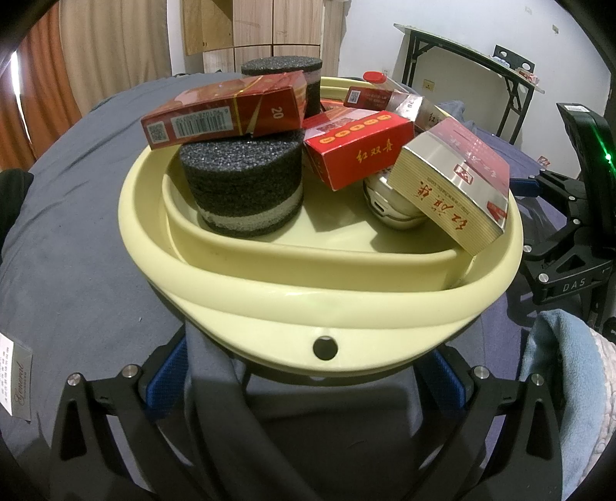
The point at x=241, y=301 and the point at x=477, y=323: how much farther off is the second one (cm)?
3.7 centimetres
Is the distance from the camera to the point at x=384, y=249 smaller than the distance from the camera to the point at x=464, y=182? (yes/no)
no
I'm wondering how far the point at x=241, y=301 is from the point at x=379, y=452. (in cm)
8.7 centimetres
